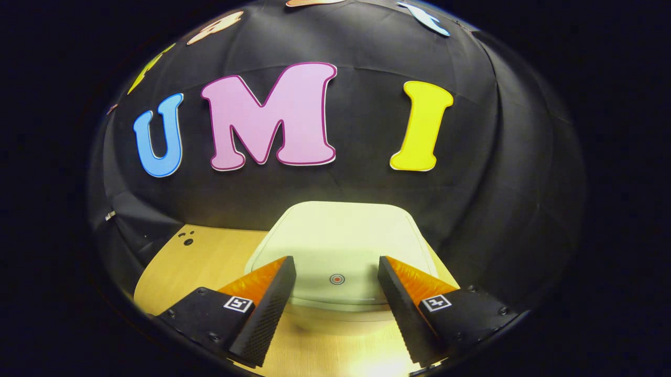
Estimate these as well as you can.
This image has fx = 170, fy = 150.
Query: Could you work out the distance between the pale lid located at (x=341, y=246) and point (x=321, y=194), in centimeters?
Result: 31.6 cm
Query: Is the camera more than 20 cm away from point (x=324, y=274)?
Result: No
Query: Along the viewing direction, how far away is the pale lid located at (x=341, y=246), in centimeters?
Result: 18.7 cm
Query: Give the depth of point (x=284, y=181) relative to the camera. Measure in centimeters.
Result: 45.3 cm
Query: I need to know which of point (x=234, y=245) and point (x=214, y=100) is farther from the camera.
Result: Point (x=234, y=245)
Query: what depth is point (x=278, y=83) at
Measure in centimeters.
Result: 28.9 cm
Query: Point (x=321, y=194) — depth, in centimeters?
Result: 49.2 cm
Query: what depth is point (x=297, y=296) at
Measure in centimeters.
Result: 12.5 cm
